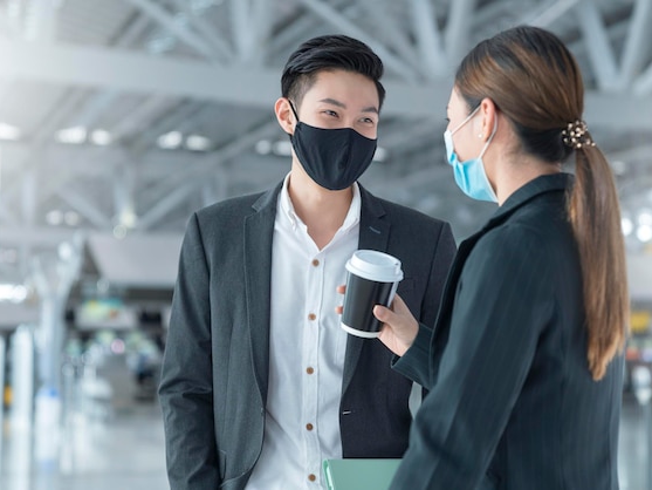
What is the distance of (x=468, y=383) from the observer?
1.35 meters

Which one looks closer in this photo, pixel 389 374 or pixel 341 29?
pixel 389 374

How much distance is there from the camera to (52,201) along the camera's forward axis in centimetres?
3204

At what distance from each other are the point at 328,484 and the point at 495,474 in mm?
354

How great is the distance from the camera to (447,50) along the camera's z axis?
10.6m

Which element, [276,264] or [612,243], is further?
[276,264]

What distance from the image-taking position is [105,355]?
75.5ft

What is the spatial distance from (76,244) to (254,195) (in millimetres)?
16880

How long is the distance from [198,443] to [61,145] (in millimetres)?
22038

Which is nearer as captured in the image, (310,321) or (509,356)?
(509,356)

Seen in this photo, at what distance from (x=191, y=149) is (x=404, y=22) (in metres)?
10.8

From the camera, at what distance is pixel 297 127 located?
2.21 meters

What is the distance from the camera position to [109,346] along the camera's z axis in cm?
2522

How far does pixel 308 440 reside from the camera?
6.68 feet

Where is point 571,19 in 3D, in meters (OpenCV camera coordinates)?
(3.41, -3.13, 14.44)

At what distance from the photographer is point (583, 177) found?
1.45 metres

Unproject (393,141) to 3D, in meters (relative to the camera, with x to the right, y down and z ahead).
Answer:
(1.39, -2.12, 21.30)

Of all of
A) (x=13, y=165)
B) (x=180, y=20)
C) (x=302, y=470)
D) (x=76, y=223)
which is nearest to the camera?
(x=302, y=470)

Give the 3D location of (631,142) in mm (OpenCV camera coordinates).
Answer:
(6995, -2345, 23809)

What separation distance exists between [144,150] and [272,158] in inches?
138

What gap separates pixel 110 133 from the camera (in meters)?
23.0

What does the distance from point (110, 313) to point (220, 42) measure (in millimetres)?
12937

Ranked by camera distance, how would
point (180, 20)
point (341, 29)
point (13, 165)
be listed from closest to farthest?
point (341, 29) < point (180, 20) < point (13, 165)
